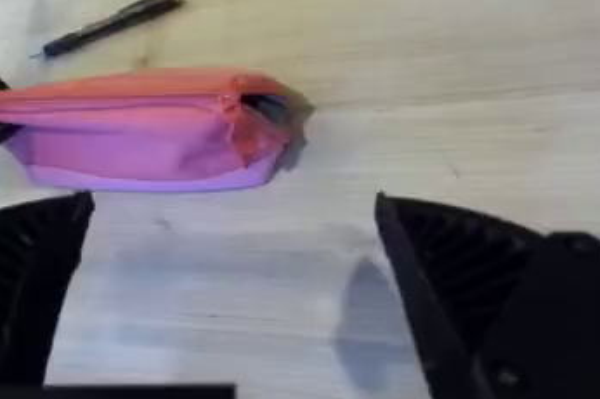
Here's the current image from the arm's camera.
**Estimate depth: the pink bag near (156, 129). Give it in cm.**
About 39.0 cm.

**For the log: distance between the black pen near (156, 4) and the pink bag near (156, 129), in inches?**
About 5.9 in.

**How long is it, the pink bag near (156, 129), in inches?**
About 7.5 in.

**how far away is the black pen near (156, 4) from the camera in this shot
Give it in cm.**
About 49.9 cm.

